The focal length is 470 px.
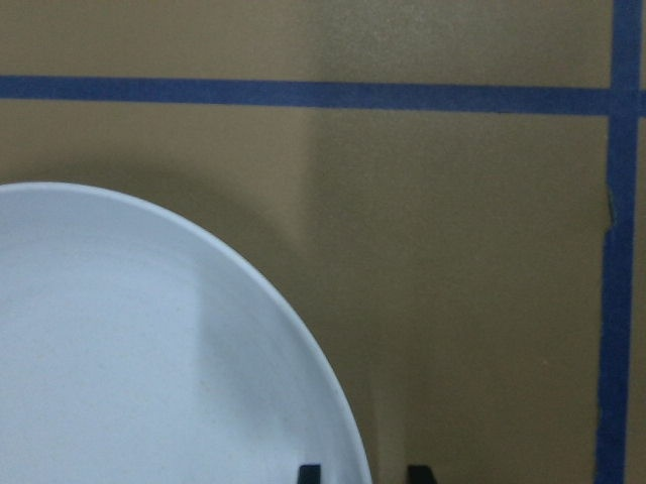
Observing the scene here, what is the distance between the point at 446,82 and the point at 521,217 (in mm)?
56

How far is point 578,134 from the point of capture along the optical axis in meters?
0.165

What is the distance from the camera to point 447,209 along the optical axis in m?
0.169

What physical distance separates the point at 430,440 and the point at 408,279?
0.188ft

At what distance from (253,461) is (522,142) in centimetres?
14.9

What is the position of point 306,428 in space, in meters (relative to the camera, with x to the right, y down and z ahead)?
(-0.006, 0.064, 0.160)

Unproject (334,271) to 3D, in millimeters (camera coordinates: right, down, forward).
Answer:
(4, 12, 173)

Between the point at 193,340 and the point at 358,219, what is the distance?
0.075 meters

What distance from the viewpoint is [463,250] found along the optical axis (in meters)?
0.168

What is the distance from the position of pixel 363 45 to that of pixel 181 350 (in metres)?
0.132

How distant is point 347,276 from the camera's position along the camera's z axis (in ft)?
0.564

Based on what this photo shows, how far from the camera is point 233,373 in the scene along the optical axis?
0.550 feet

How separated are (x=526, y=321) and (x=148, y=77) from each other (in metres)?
0.171

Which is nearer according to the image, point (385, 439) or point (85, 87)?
point (385, 439)

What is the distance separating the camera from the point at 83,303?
176 mm

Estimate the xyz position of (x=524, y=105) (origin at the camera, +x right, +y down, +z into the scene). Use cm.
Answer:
(7.2, -4.9, 16.8)

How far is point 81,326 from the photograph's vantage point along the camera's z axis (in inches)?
6.94

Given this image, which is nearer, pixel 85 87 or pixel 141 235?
pixel 141 235

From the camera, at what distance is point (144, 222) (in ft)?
0.516

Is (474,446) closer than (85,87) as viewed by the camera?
Yes

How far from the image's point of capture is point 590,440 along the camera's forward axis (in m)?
0.159
